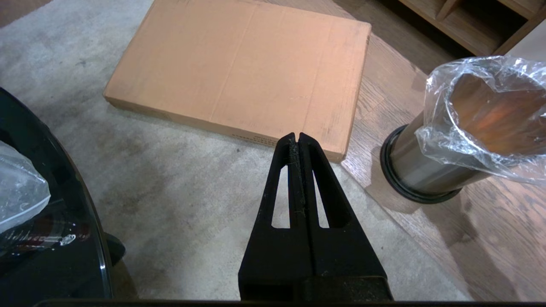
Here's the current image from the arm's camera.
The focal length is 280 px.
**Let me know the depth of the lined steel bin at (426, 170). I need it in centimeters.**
Looks like 62.1 centimeters.

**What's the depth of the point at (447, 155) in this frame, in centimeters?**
47.7 centimeters, roughly.

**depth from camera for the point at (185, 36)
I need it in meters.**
It's roughly 0.857 meters from the lens.

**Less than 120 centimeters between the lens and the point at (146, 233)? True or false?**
True.

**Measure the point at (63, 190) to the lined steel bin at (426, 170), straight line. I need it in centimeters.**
The distance is about 66.0 centimeters.

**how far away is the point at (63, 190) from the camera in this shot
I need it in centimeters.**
It's roughly 31.9 centimeters from the lens.

